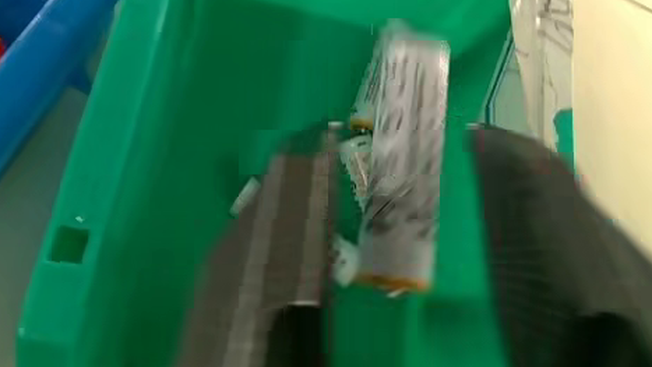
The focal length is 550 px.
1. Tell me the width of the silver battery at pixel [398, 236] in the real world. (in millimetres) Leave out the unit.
20
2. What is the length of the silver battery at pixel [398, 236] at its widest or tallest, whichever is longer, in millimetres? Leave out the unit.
73
